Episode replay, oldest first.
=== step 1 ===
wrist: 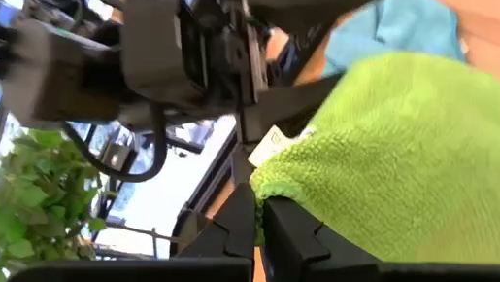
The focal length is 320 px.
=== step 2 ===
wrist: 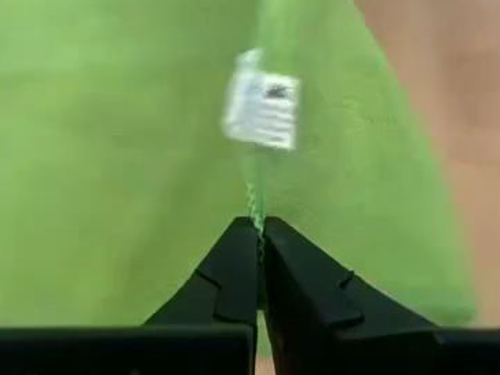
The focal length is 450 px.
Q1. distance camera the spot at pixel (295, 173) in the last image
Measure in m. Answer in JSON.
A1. {"value_m": 0.218}

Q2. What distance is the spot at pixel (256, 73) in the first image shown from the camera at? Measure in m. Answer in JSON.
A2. {"value_m": 0.210}

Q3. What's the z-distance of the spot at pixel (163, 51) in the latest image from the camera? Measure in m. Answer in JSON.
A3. {"value_m": 0.258}

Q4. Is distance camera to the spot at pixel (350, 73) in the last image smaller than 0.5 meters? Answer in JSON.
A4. {"value": true}

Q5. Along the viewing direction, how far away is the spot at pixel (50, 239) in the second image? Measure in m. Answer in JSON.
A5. {"value_m": 0.220}

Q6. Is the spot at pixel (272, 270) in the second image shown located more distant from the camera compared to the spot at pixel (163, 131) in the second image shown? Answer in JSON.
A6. {"value": false}

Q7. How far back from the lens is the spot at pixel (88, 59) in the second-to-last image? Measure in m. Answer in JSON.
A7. {"value_m": 0.182}

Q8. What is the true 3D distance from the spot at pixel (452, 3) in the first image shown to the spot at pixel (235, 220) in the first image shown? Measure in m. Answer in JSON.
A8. {"value_m": 0.445}

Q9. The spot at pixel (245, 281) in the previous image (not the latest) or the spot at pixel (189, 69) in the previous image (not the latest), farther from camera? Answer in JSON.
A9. {"value": "spot at pixel (189, 69) in the previous image (not the latest)"}

